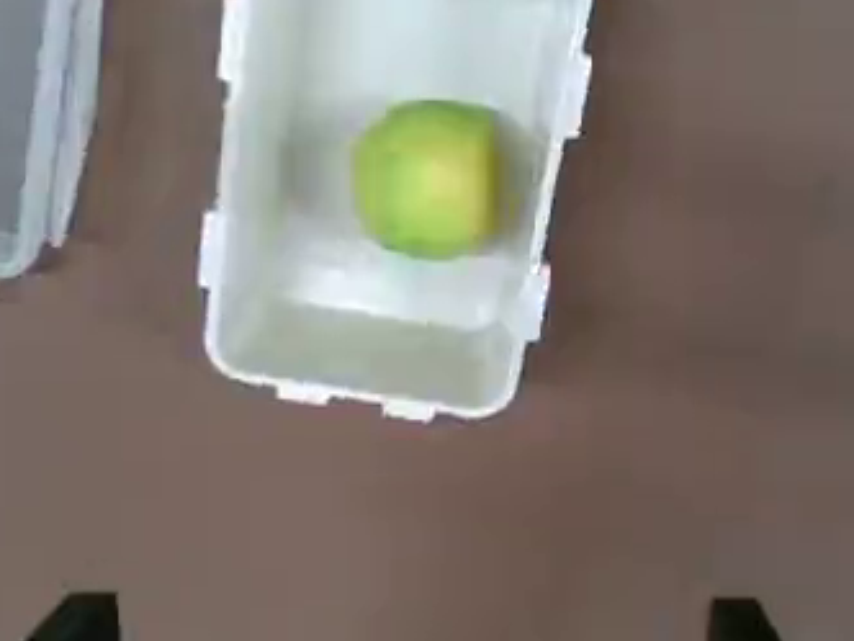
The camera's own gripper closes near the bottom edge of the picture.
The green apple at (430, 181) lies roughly 343 mm from the fingertips.
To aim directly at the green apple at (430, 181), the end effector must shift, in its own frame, up.
